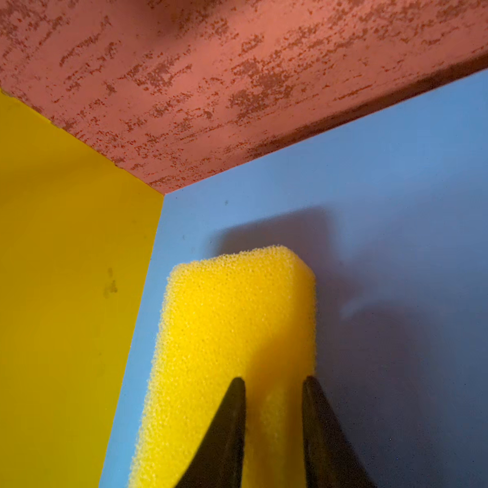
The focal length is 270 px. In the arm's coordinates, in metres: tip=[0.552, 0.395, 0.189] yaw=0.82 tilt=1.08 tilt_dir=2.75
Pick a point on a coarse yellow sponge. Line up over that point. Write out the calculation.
Coarse yellow sponge: at (234, 312)
Where the gripper would land: (265, 393)
Gap right in the image ≈ -0.008 m
Gap up in the image ≈ 0.026 m
Image right, in the arm's axes = (cos(yaw), sin(yaw)) = (cos(0.82), sin(0.82)) = (0.682, 0.731)
Image up, in the arm's axes = (-sin(yaw), cos(yaw)) = (-0.731, 0.682)
Move = gap right * image right + gap up * image up = -0.008 * (0.682, 0.731) + 0.026 * (-0.731, 0.682) = (-0.024, 0.012) m
New position = tip + move = (0.552, 0.395) + (-0.024, 0.012) = (0.528, 0.407) m
Distance to move = sqrt((-0.024)^2 + 0.012^2) = 0.027 m
Lined up already (within 0.02 m)? 0.027 >= 0.02, so no
